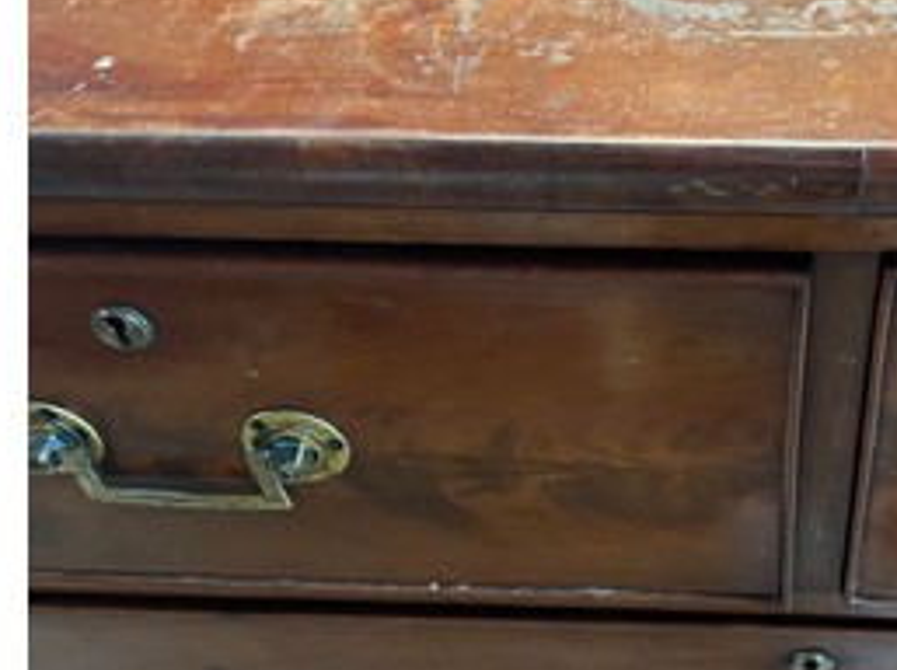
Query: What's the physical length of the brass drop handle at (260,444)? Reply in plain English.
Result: Taking its longest dimension, the brass drop handle at (260,444) measures about 15.9 centimetres.
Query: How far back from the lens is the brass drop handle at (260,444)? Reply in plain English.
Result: The distance between the camera and the brass drop handle at (260,444) comes out to 96.9 centimetres.
